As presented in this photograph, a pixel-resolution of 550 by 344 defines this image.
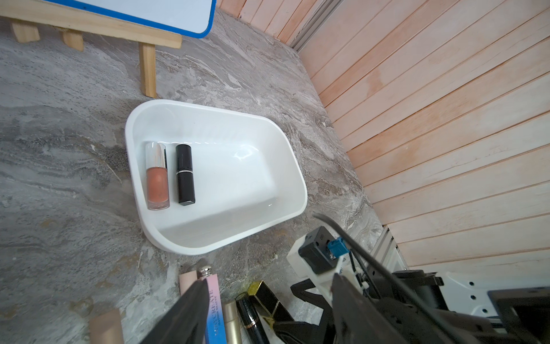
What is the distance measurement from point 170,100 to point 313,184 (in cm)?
33.6

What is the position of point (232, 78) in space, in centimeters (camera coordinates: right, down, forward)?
(-8.2, -19.8, 41.8)

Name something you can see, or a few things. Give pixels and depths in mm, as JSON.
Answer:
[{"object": "storage box", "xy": [237, 178], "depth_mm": 318}, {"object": "black lipstick", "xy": [184, 176], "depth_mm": 240}, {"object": "peach gloss tube", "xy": [157, 178], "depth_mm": 216}]

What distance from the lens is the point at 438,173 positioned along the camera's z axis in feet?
1.824

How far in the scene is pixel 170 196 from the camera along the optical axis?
9.40 inches

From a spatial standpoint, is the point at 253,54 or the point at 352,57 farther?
the point at 352,57

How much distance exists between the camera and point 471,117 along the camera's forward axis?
49.8 cm

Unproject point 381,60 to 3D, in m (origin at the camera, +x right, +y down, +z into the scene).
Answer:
(0.348, -0.337, 0.602)

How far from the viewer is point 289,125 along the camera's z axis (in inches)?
19.47

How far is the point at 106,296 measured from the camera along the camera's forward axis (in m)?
0.172

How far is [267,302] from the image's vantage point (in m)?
0.242

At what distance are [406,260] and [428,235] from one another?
0.108 metres

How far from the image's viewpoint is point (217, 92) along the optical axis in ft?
1.214

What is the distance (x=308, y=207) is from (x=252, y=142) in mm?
176

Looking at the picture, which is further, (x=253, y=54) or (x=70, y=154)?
(x=253, y=54)

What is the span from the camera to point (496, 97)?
467mm

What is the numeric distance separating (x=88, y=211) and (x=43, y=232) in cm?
3.1

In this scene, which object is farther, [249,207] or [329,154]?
[329,154]
